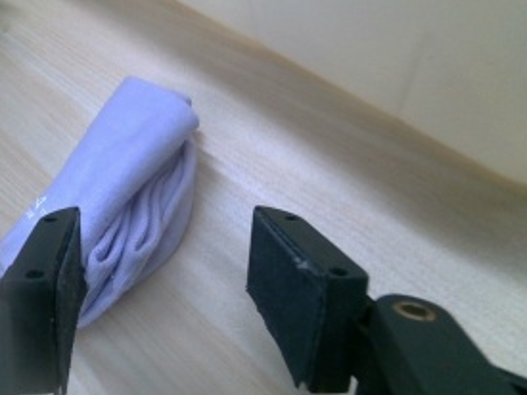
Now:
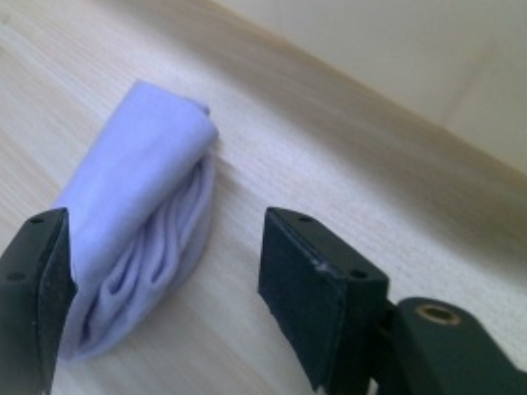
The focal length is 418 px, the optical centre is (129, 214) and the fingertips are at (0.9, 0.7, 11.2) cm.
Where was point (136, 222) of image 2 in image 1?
[124, 198]
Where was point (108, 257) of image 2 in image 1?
[96, 229]
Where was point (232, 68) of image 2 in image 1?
[214, 70]
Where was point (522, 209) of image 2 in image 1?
[468, 190]
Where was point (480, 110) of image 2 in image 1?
[425, 98]
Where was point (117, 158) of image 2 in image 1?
[106, 145]
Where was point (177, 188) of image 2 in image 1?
[161, 171]
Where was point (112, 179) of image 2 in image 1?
[100, 162]
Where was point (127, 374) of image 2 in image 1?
[112, 349]
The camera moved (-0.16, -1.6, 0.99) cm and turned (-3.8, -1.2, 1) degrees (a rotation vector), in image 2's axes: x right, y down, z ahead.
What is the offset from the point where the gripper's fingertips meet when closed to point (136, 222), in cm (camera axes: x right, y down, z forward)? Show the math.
Match in image 1: (124, 198)
Lens distortion: small
With the camera's turn undone = (124, 198) rotated by (3.8, 1.2, -1) degrees = (132, 170)
Parallax in y = 170 - 222 = -52 px
Pixels from centre = 170 - 214 = -44 px
Depth = (focal length * move down - pixels from centre * move ahead) / parallax = (418 * (-1.6) - (-44) * 0.99) / (-52) = (-668.8 - (-43.56)) / (-52) = -625.24 / (-52) = 12.0 cm
Right of the camera = (x - centre x) * depth / focal length = (136 - 129) * 12.0 / 418 = 0.2 cm
Down from the camera = (y - centre y) * depth / focal length = (222 - 214) * 12.0 / 418 = 0.2 cm
Offset = (right, down, depth) - fingertips = (0.2, 0.2, 12.0) - (0.9, 0.7, 11.2) = (-0.7, -0.5, 0.8) cm
Between the fingers? maybe
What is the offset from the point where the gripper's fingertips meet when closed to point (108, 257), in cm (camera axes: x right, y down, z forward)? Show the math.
Match in image 1: (96, 229)
Lens distortion: small
With the camera's turn undone = (96, 229) rotated by (3.8, 1.2, -1) degrees = (105, 202)
Parallax in y = 202 - 257 = -55 px
Pixels from centre = 202 - 214 = -12 px
Depth = (focal length * move down - pixels from centre * move ahead) / parallax = (418 * (-1.6) - (-12) * 0.99) / (-55) = (-668.8 - (-11.88)) / (-55) = -656.92 / (-55) = 11.9 cm
Right of the camera = (x - centre x) * depth / focal length = (108 - 129) * 11.9 / 418 = -0.6 cm
Down from the camera = (y - centre y) * depth / focal length = (257 - 214) * 11.9 / 418 = 1.2 cm
Offset = (right, down, depth) - fingertips = (-0.6, 1.2, 11.9) - (0.9, 0.7, 11.2) = (-1.5, 0.5, 0.7) cm
Between the fingers? yes
